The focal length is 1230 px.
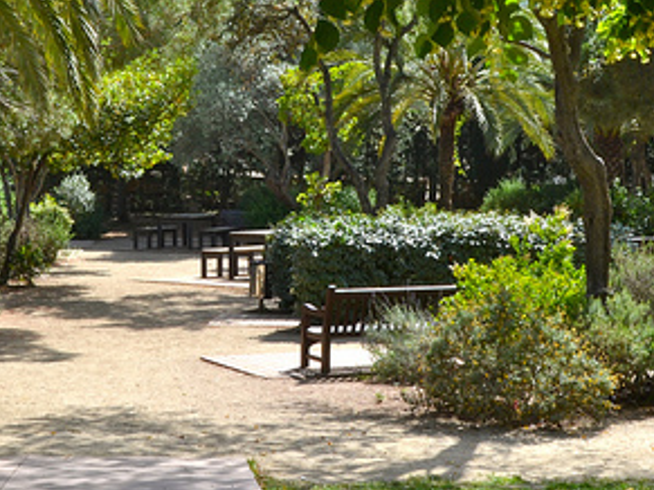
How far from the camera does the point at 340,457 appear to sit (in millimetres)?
8874

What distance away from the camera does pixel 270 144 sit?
3638 cm

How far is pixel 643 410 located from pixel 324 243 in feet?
20.2

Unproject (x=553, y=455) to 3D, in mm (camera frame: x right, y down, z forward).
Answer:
(1612, 1491, 9051)

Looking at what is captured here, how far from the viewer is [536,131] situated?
2710cm

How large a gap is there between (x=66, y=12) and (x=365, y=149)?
26.3 m

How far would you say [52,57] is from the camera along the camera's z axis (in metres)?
12.3

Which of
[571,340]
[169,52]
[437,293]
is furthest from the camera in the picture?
[169,52]

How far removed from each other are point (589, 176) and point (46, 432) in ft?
17.2

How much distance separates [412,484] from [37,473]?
239cm

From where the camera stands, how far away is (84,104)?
13352 mm

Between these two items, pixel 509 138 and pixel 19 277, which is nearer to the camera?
pixel 19 277

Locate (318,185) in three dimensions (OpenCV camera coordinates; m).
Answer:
(-0.20, -1.26, 26.06)

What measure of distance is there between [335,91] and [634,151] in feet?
27.3

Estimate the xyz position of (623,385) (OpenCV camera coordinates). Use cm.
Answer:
(256, 120, 1097)

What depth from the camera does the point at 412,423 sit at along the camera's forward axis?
10300 millimetres

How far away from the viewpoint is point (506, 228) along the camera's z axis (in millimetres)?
16998

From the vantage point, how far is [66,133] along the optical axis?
19.8m

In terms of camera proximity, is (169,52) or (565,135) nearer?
(565,135)

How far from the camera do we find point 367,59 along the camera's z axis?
2732cm

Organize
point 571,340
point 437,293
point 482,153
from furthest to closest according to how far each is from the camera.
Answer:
point 482,153 > point 437,293 > point 571,340

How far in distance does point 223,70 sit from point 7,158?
13816 mm

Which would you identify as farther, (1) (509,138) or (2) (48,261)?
(1) (509,138)
